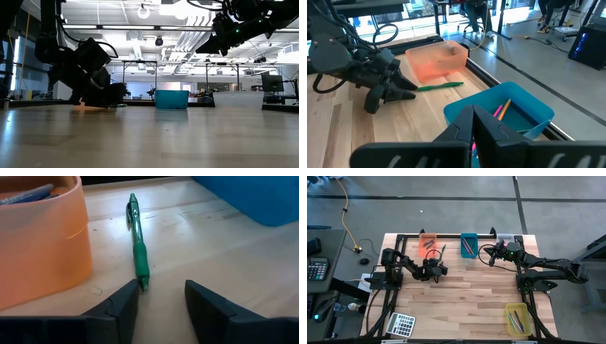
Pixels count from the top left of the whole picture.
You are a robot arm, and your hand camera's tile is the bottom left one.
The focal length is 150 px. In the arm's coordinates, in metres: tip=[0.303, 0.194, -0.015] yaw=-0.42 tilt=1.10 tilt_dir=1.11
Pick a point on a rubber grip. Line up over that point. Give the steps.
Rubber grip: at (139, 250)
Spot straight below the gripper: (163, 290)
Offset right in the image ≈ -0.019 m
Offset up in the image ≈ 0.029 m
Image right, in the arm's axes = (cos(yaw), sin(yaw)) = (cos(-0.42), sin(-0.42)) = (0.913, -0.408)
Image up, in the arm's axes = (-sin(yaw), cos(yaw)) = (0.408, 0.913)
Move = offset right × image right + offset up × image up = -0.019 × (0.913, -0.408) + 0.029 × (0.408, 0.913) = (-0.006, 0.034) m
Goal = tip + move = (0.303, 0.194) + (-0.006, 0.034) = (0.297, 0.228) m
Distance to move = √((-0.006)² + 0.034²) = 0.035 m
Lined up before the move (within 0.02 m)? 0.035 ≥ 0.02, so no
